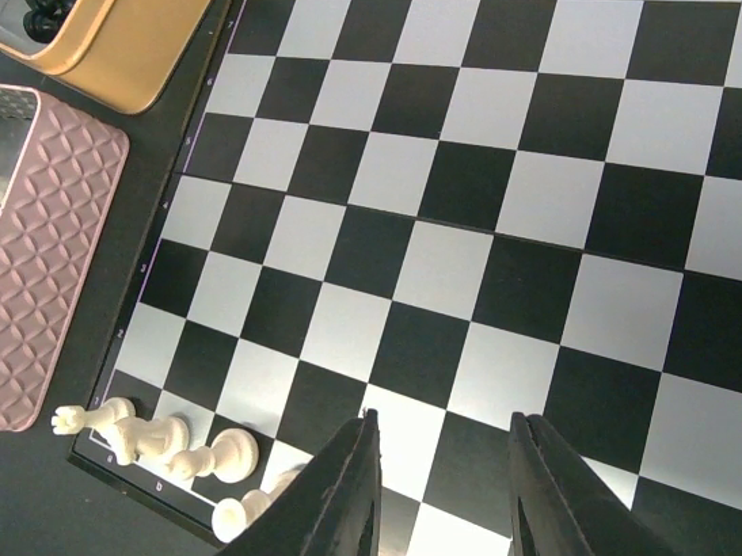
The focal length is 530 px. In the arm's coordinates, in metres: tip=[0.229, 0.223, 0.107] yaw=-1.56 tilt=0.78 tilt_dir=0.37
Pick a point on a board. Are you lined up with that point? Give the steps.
Board: at (493, 176)
Where the gripper would land if lowered vertically: (527, 426)
Error right in the picture ~ -0.008 m
Error up in the picture ~ 0.087 m
Picture right, in the arm's axes = (cos(yaw), sin(yaw)) = (cos(-1.56), sin(-1.56)) = (0.011, -1.000)
Picture up, in the arm's axes = (-sin(yaw), cos(yaw)) = (1.000, 0.011)
Move = error right * picture right + error up * picture up = -0.008 * (0.011, -1.000) + 0.087 * (1.000, 0.011) = (0.087, 0.009) m
Target = tip + move = (0.229, 0.223) + (0.087, 0.009) = (0.316, 0.232) m
Length of the move = sqrt(0.087**2 + 0.009**2) = 0.087 m
Lined up (within 0.02 m)? 0.087 >= 0.02, so no
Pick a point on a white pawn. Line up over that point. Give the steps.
White pawn: at (231, 459)
Where the gripper would land if lowered vertically: (527, 426)
Error right in the picture ~ -0.108 m
Error up in the picture ~ -0.013 m
Picture right, in the arm's axes = (cos(yaw), sin(yaw)) = (cos(-1.56), sin(-1.56)) = (0.011, -1.000)
Picture up, in the arm's axes = (-sin(yaw), cos(yaw)) = (1.000, 0.011)
Move = error right * picture right + error up * picture up = -0.108 * (0.011, -1.000) + (-0.013) * (1.000, 0.011) = (-0.014, 0.108) m
Target = tip + move = (0.229, 0.223) + (-0.014, 0.108) = (0.215, 0.331) m
Length of the move = sqrt((-0.014)**2 + 0.108**2) = 0.109 m
Already lined up (within 0.02 m)? 0.109 >= 0.02, so no
